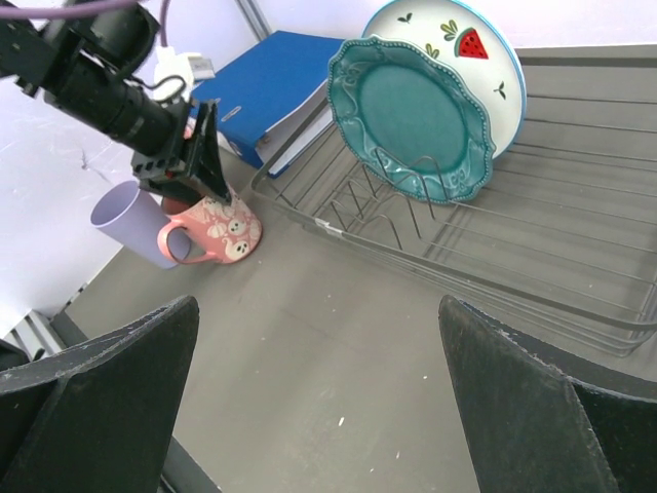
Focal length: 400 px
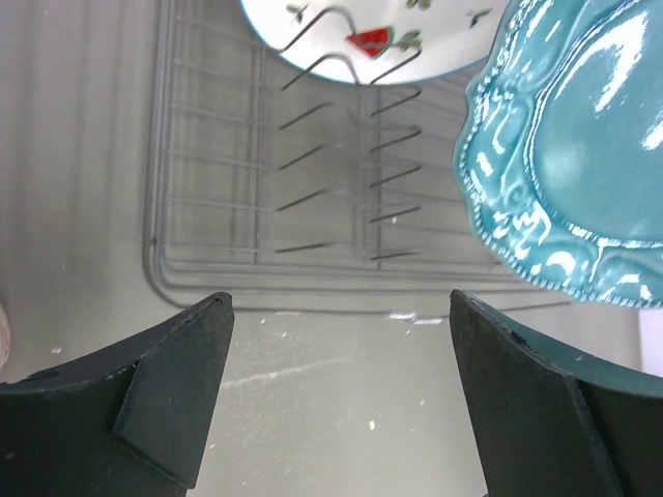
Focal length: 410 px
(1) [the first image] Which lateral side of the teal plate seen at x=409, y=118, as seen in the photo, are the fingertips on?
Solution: left
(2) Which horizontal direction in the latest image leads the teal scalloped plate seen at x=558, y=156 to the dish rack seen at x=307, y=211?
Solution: left
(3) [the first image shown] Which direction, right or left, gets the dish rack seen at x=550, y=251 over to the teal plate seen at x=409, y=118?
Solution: left
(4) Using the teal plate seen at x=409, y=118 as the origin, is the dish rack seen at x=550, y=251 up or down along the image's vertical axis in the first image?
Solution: down
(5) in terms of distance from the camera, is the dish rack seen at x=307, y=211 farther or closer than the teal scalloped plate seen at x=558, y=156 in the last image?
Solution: farther
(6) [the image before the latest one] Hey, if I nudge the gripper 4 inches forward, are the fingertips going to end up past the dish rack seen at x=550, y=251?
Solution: no
